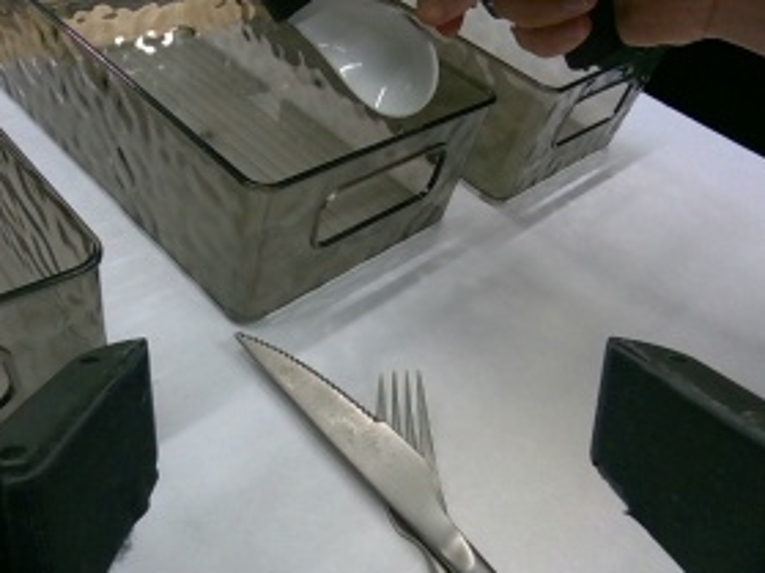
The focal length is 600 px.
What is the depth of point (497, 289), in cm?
31.3
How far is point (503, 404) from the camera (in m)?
0.263
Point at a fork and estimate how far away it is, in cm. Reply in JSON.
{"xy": [407, 418], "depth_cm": 24.9}
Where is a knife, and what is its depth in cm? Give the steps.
Position in the image: (366, 442)
Opposite edges: (392, 506), (429, 473)
Span in the image = √((429 − 392)² + (506 − 473)²) = 50 px
Real span ≈ 1.8 cm
Depth = focal length × real span ÷ span in the image = 600 × 1.8 ÷ 50 = 21.6 cm
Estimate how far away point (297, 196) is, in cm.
22.1
